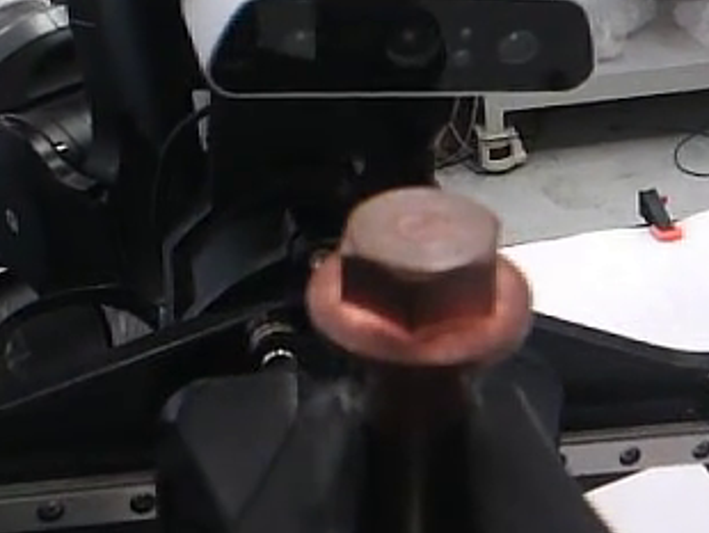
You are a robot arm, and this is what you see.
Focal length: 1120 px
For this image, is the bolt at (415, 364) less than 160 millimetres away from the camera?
Yes.
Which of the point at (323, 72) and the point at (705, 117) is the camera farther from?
point at (705, 117)
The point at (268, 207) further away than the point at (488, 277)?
Yes.
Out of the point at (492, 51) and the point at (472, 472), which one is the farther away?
point at (492, 51)
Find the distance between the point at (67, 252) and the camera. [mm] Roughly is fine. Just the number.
296
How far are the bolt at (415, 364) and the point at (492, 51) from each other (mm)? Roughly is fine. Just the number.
105
